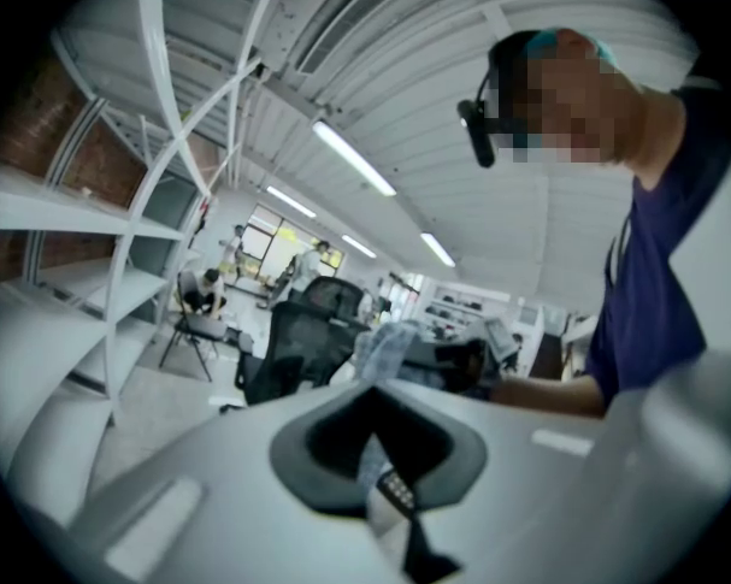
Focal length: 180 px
Relative to the camera, the spot at pixel (484, 178) sits at a depth of 160 cm.
Measured from the camera, the spot at pixel (441, 154) is 158 cm away.
Measured from the camera, the spot at pixel (394, 133) is 154 cm away.
Measured from the camera, the farther of the spot at pixel (304, 340) and the spot at pixel (292, 141) is the spot at pixel (292, 141).
The distance between the lens and the spot at pixel (223, 195) is 355 cm.
Going straight from the spot at pixel (223, 195) to the spot at pixel (304, 340) covers 502 cm.
Seen from the camera, the spot at pixel (336, 247) lies at a depth of 457 cm.
The distance separating the spot at pixel (484, 178) and the spot at pixel (292, 141) is roughly 266 cm.
